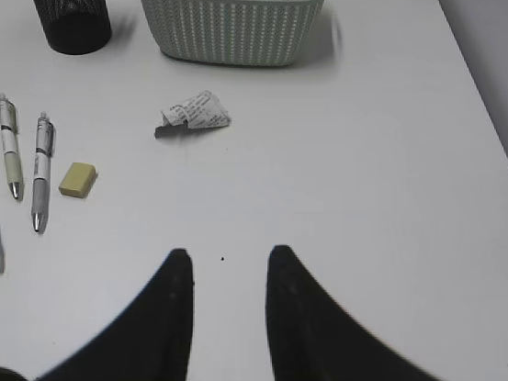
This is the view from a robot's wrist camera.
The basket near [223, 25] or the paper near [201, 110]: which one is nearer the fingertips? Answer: Nearer: the paper
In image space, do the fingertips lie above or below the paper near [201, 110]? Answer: Below
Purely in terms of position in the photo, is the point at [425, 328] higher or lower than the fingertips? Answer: Lower
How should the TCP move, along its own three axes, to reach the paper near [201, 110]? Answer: 2.4 cm to the left, 3.8 cm down, 33.3 cm forward
